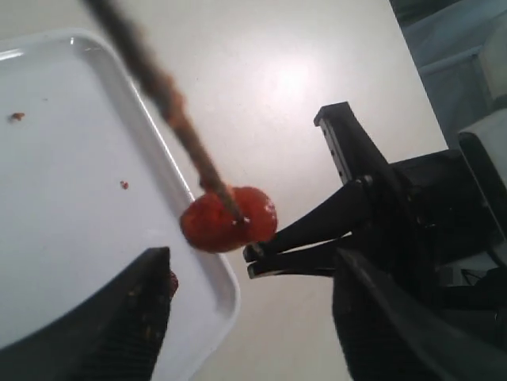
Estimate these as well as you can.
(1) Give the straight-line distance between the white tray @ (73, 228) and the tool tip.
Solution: Roughly 0.18 metres.
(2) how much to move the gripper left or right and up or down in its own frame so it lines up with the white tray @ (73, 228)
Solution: 0.12 metres left, 0.05 metres down.
